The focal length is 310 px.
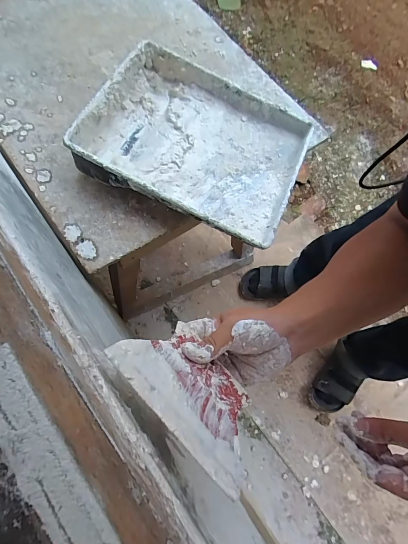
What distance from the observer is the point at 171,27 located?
69.9cm

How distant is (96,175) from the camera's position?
1.629ft

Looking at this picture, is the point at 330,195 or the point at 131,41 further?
the point at 330,195

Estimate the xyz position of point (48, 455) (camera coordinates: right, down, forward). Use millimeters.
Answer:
(-53, 62, 102)

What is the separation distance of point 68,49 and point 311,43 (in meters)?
1.553

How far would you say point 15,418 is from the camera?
10.3cm

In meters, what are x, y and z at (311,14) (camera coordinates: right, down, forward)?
(0.595, -1.432, 1.744)

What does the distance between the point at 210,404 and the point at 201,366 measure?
1.47 inches

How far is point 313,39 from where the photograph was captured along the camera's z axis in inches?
66.50

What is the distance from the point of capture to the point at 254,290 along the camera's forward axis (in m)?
1.039

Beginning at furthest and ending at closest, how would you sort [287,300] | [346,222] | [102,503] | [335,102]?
[335,102], [346,222], [287,300], [102,503]

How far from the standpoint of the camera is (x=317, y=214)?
1.360 m

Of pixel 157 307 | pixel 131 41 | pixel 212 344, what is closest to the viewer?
pixel 212 344

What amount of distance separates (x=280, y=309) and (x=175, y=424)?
160 mm

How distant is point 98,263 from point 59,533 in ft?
1.333

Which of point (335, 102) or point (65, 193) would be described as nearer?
point (65, 193)

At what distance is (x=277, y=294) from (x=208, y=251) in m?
0.272

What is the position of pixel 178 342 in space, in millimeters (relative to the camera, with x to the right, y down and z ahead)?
(-23, 62, 277)

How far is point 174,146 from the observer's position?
21.34 inches

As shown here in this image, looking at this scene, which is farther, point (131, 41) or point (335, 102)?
point (335, 102)

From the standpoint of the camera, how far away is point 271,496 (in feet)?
2.907

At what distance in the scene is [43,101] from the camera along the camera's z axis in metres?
0.578

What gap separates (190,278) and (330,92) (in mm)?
1257
